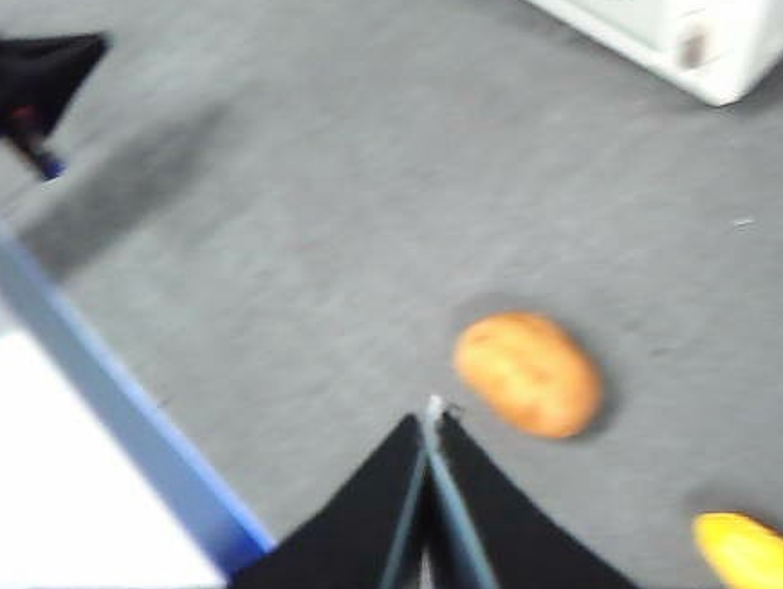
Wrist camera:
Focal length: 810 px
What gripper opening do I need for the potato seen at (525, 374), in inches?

2.5 inches

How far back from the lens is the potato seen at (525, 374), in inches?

18.5 inches

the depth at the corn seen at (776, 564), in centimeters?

42.5 centimeters

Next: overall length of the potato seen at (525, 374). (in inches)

3.6 inches

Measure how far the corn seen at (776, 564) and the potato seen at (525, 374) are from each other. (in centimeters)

16.2 centimeters

